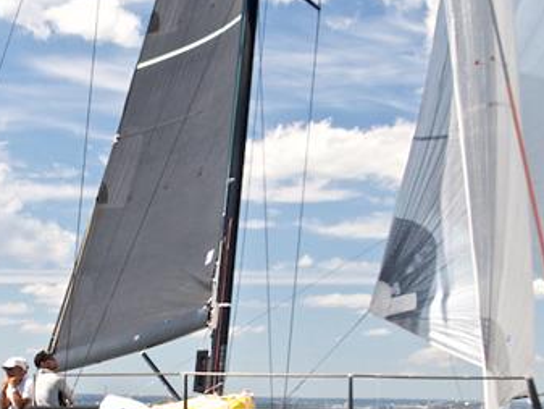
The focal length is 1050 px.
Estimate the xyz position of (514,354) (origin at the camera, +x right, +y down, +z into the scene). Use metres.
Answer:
(2.13, 1.32, 9.11)

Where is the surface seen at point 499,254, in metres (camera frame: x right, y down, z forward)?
(2.00, 0.44, 9.17)

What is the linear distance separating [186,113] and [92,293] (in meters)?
2.37

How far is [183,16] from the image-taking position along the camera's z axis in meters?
13.0

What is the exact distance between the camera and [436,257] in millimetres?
9672

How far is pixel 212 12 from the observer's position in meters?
12.7

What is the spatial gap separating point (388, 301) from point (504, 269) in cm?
138

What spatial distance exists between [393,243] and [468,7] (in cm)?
232

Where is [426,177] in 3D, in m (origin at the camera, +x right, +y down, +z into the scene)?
(1.47, -0.26, 9.93)

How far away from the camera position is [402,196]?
10.2 meters

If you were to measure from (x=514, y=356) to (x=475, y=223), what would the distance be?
47.8 inches

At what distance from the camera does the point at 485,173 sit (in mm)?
9280

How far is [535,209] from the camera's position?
8873 mm

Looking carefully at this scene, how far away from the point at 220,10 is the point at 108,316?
3.82 meters

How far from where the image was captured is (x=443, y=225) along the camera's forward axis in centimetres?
967

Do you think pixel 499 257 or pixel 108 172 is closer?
pixel 499 257

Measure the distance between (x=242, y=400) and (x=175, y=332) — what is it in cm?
206

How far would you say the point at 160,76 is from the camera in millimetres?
12861

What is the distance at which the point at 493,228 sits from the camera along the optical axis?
30.2ft
